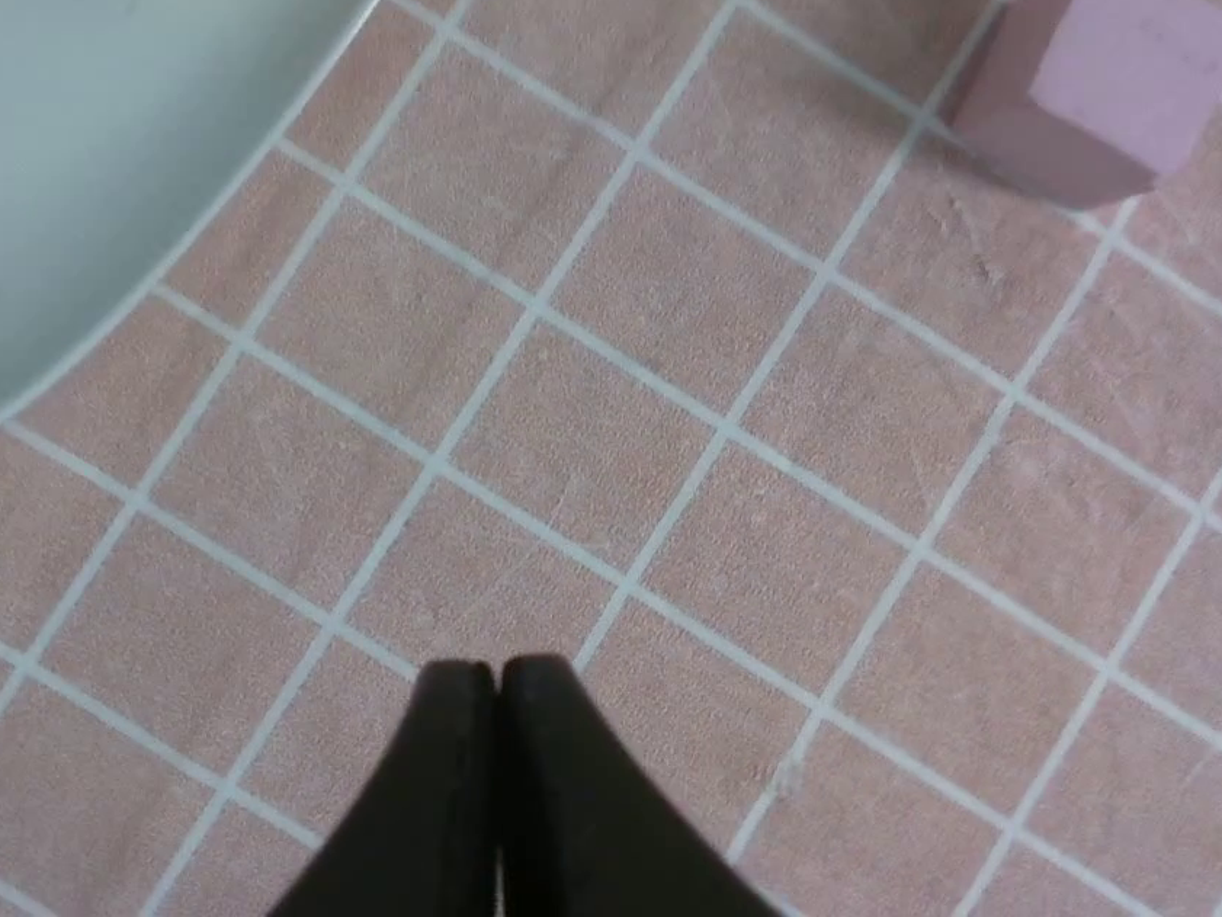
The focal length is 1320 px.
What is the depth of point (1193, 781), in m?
0.28
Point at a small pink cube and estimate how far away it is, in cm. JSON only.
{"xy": [1091, 73], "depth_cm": 25.5}
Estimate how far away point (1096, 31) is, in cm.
25.5
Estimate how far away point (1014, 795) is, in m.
0.28
